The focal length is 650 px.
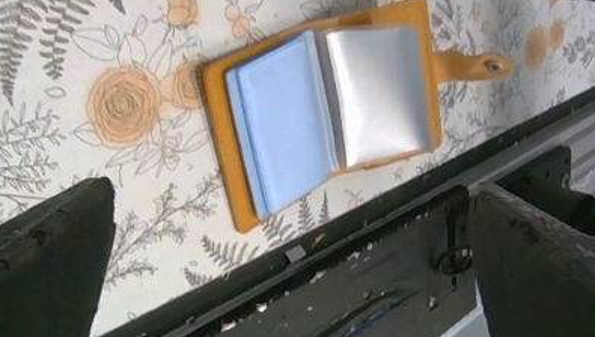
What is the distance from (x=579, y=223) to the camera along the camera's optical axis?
0.539 meters

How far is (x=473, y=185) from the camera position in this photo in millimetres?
554

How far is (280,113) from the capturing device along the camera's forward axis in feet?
1.224

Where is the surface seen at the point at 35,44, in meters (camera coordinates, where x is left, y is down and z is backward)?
(0.115, -0.055, -0.280)

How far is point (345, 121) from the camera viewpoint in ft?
1.322

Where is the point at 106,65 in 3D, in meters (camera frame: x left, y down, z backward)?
(0.091, -0.049, -0.305)

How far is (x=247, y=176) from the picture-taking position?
372 mm

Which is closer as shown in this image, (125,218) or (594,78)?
(125,218)

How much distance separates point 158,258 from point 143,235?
17mm

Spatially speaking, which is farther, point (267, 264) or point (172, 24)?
point (267, 264)

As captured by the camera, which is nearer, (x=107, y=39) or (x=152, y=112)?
(x=107, y=39)

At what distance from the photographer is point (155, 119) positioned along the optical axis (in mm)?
329

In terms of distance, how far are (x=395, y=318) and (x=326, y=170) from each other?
0.518 feet

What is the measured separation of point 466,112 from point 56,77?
338mm

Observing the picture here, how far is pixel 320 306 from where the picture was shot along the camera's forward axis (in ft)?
1.469

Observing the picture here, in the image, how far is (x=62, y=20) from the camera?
28.6cm

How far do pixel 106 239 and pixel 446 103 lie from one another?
39.5 cm

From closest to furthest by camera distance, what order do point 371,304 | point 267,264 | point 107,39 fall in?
point 107,39
point 267,264
point 371,304

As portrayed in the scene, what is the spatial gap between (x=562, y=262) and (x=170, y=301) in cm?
29.2

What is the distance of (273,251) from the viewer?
16.16 inches

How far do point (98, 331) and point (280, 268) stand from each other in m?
0.126

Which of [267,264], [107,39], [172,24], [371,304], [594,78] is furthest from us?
[594,78]

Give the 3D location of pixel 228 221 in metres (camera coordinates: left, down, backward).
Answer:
(0.040, 0.030, -0.378)
